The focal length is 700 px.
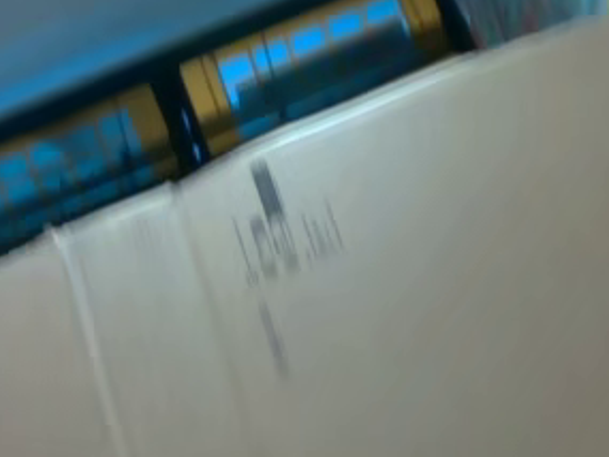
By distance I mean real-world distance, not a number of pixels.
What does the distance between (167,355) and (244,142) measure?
6.399 ft

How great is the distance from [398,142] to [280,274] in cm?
18.5

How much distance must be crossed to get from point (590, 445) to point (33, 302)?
588mm

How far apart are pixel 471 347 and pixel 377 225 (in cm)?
15.5

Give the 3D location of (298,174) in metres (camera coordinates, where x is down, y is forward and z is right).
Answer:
(-0.057, 0.743, -0.005)

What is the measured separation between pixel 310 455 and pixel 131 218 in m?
0.318

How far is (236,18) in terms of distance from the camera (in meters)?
2.707

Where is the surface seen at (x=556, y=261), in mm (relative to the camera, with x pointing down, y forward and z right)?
(33, 662, 248)

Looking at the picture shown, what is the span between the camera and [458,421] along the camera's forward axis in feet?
2.107

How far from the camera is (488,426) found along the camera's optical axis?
0.635 metres

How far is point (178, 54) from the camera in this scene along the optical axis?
275.4 centimetres

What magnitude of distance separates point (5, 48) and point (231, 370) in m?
2.320

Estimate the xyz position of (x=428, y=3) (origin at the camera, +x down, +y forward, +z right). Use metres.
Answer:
(-0.838, 2.588, 0.466)

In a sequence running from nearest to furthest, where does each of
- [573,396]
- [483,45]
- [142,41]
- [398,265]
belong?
[573,396] → [398,265] → [483,45] → [142,41]

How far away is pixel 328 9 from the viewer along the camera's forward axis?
8.710ft

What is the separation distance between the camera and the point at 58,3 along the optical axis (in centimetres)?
250.9

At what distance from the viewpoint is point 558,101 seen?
705 mm

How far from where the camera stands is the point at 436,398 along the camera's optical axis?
0.653 m

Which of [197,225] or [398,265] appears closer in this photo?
[398,265]

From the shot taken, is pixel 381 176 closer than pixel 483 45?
Yes

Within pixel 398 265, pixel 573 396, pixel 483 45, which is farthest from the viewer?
pixel 483 45

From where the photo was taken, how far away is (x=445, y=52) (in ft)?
8.321

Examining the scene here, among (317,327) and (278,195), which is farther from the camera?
(278,195)
